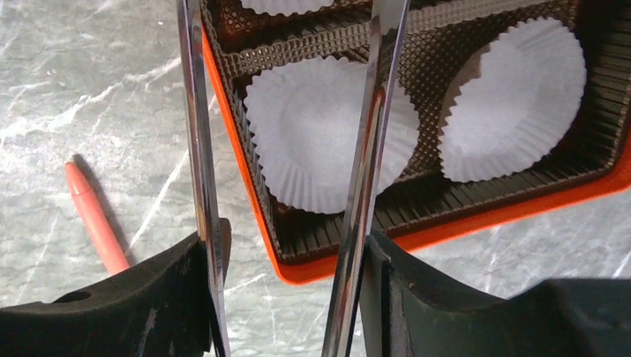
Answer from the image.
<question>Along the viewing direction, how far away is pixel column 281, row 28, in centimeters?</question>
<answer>16 cm</answer>
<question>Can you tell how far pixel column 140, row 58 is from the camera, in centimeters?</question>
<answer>18 cm</answer>
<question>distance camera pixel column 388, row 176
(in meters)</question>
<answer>0.22 m</answer>
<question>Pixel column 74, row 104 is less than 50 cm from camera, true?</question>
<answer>Yes</answer>
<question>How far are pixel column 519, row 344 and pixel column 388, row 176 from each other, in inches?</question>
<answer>7 in</answer>
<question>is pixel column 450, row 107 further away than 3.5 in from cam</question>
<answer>Yes</answer>
